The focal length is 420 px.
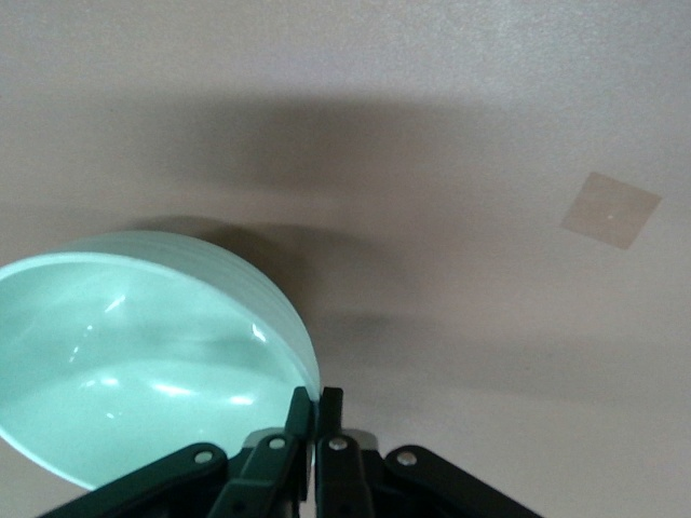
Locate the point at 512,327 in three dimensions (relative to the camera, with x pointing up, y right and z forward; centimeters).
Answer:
(-2.9, 7.2, 18.3)

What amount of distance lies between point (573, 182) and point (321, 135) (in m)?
0.10

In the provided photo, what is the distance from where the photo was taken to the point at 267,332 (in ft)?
0.43

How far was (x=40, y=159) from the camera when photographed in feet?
0.57

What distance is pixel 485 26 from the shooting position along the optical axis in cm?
13.9

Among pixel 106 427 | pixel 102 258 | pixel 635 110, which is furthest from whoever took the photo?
pixel 106 427

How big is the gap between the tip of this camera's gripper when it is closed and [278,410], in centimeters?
3.2

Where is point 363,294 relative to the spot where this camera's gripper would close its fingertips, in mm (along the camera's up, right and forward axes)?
(45, 17, 20)

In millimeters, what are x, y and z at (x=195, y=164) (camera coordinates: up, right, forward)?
(39, -61, 168)

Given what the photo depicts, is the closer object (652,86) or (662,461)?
(652,86)

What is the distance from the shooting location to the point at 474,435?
0.21m

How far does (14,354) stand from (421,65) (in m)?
0.18

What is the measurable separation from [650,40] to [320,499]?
0.17 metres

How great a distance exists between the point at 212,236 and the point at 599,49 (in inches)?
6.32

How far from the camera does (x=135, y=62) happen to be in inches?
6.07

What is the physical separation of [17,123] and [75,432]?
128mm

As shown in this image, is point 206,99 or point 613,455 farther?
point 613,455

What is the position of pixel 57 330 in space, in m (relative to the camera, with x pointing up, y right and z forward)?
(-0.028, -0.115, 0.164)

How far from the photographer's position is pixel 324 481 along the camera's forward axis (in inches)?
3.78

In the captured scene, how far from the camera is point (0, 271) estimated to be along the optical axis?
0.403 ft

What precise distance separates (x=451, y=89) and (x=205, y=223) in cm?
11.2

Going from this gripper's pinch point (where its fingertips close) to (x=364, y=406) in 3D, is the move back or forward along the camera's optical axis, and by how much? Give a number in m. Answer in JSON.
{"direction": "forward", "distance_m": 0.046}

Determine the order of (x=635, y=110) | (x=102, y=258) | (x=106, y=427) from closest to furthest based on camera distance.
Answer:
(x=102, y=258) < (x=635, y=110) < (x=106, y=427)

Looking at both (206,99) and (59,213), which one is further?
(59,213)

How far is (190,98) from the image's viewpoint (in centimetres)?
15.8

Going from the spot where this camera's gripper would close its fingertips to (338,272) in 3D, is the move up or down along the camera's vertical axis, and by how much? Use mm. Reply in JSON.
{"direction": "up", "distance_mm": 55}

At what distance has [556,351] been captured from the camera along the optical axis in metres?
0.19
